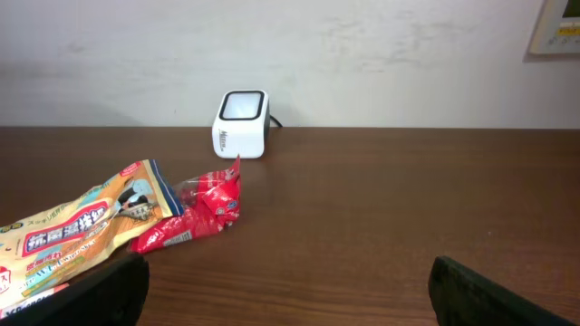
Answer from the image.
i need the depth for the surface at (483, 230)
34.0 centimetres from the camera.
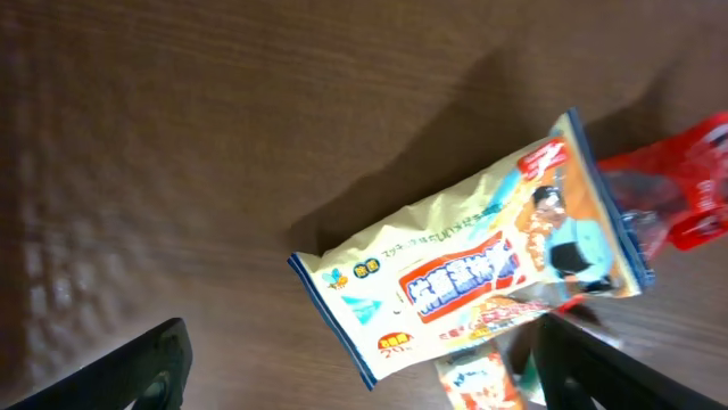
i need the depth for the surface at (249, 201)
29.2 centimetres from the camera.
